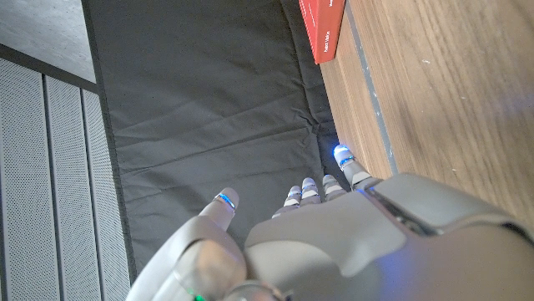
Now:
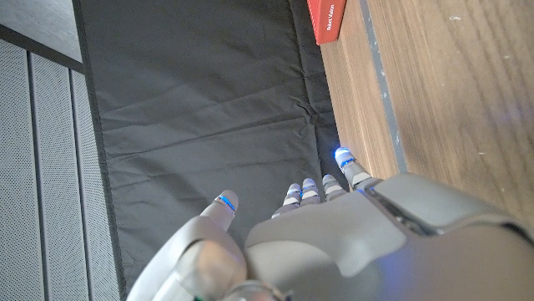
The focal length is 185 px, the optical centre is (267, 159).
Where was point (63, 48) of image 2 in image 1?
[76, 70]
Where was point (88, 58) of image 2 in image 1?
[101, 79]
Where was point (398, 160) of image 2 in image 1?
[392, 171]
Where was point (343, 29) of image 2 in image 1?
[339, 51]
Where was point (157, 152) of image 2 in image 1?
[168, 166]
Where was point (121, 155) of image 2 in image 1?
[134, 169]
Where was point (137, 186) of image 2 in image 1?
[149, 198]
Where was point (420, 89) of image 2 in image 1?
[405, 112]
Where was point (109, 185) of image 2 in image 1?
[123, 198]
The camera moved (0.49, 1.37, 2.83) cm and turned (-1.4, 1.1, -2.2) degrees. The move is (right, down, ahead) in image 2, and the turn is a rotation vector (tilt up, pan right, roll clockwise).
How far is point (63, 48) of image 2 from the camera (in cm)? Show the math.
Same point in image 1: (76, 70)
Lens distortion: small, but non-square pixels can throw off triangulation
Depth by eye: about 123.7 cm
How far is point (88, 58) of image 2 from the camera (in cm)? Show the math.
Same point in image 1: (101, 79)
Lens distortion: small, but non-square pixels can throw off triangulation
Depth by eye: about 69.6 cm
